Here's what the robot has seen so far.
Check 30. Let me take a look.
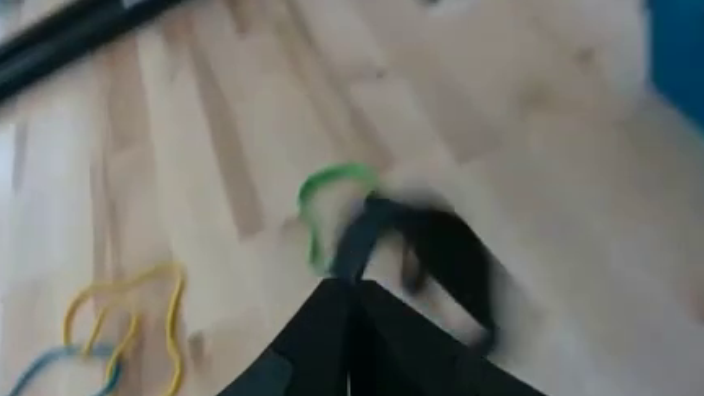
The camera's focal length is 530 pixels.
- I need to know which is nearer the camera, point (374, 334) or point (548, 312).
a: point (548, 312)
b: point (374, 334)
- b: point (374, 334)
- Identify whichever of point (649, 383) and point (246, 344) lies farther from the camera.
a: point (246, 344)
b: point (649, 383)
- a: point (246, 344)
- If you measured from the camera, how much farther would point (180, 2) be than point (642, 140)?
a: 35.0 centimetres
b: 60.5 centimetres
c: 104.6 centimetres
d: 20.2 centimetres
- d: 20.2 centimetres
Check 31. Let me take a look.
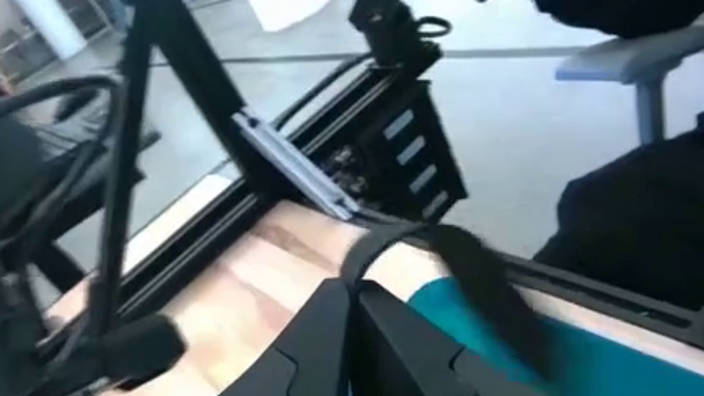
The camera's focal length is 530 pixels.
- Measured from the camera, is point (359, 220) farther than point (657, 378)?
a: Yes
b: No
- a: Yes
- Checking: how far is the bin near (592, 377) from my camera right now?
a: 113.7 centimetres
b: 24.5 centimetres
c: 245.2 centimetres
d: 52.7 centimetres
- b: 24.5 centimetres
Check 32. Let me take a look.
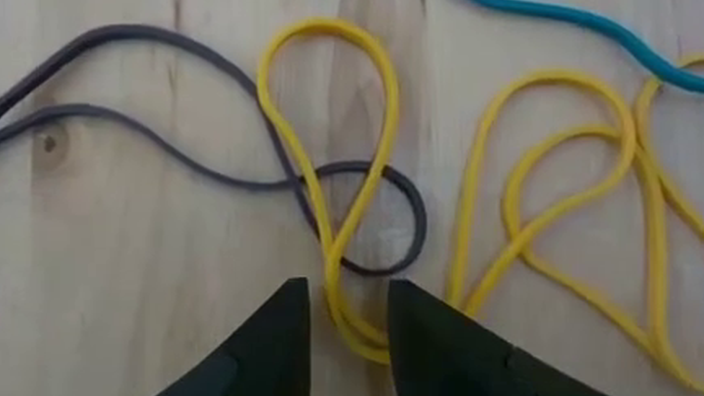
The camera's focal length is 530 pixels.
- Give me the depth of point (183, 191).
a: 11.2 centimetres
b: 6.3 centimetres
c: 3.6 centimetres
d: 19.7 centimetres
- a: 11.2 centimetres
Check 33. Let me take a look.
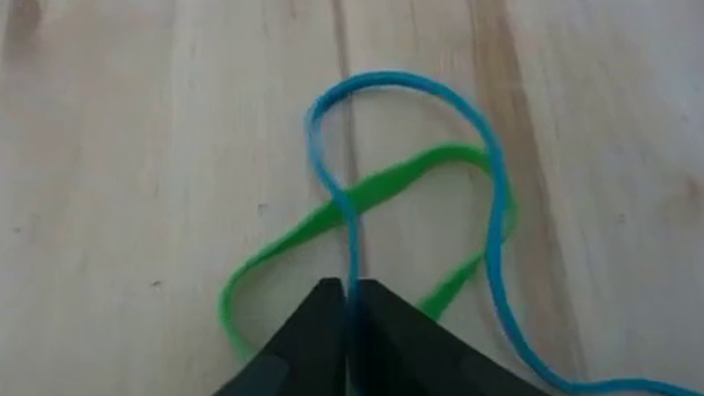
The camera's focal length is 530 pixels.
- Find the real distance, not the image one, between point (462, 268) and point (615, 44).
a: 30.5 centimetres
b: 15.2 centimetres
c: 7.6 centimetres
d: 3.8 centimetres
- c: 7.6 centimetres
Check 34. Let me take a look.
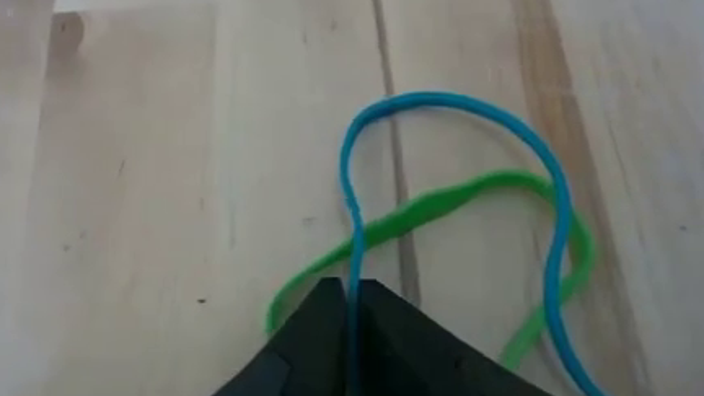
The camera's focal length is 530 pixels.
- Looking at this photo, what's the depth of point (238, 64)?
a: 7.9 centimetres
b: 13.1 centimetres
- b: 13.1 centimetres
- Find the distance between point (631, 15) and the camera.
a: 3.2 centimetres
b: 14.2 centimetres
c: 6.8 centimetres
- b: 14.2 centimetres
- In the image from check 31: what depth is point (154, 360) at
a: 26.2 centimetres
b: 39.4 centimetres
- a: 26.2 centimetres
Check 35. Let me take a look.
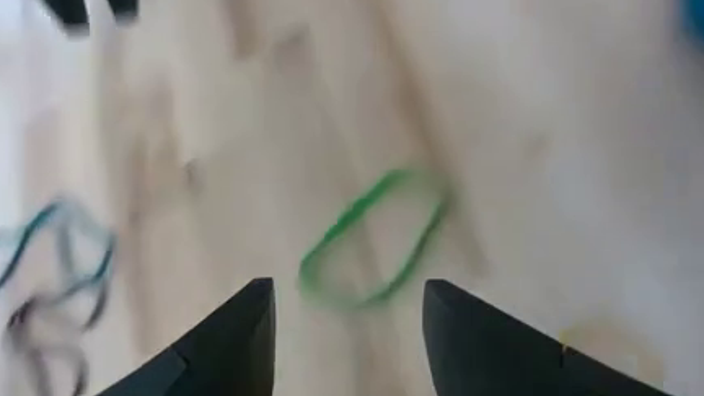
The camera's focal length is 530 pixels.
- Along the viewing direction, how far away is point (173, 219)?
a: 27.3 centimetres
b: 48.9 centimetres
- a: 27.3 centimetres
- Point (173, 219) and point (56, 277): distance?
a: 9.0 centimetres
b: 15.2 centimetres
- a: 9.0 centimetres
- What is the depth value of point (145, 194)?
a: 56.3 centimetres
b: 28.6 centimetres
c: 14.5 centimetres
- b: 28.6 centimetres
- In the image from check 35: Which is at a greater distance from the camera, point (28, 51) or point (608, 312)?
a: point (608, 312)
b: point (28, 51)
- b: point (28, 51)
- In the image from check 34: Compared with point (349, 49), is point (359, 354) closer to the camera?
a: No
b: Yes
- b: Yes
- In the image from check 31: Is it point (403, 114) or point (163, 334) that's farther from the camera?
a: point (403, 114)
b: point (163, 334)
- a: point (403, 114)
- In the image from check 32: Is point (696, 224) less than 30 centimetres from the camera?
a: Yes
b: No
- a: Yes
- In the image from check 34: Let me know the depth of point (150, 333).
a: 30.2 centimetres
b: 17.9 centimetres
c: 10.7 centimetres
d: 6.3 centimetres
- c: 10.7 centimetres
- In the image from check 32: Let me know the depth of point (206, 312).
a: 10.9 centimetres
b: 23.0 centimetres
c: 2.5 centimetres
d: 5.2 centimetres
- a: 10.9 centimetres
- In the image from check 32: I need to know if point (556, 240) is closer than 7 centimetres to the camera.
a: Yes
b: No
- b: No
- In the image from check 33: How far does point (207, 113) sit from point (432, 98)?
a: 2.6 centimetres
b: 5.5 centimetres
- b: 5.5 centimetres
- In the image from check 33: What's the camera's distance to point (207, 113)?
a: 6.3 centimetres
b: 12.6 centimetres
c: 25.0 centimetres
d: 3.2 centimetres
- b: 12.6 centimetres
